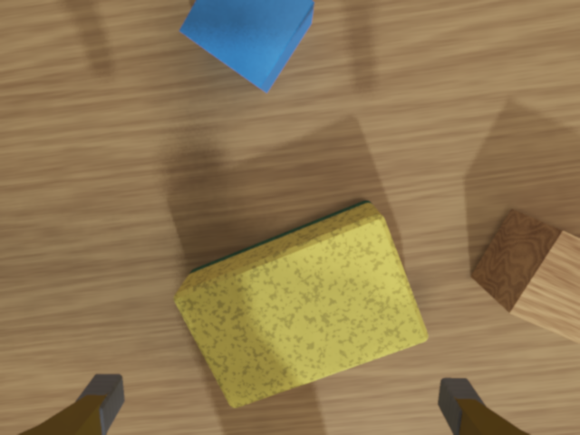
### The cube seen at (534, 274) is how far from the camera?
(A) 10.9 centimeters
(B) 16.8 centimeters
B

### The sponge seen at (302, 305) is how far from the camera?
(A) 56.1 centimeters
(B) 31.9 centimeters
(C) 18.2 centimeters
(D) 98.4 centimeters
C

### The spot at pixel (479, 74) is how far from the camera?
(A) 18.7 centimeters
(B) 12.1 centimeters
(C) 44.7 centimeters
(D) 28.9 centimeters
A

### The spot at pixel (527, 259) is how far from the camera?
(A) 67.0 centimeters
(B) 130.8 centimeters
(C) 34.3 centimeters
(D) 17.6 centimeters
D

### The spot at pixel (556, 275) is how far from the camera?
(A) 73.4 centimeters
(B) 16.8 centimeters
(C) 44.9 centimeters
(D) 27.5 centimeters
B

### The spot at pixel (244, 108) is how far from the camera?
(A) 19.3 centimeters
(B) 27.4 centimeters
A

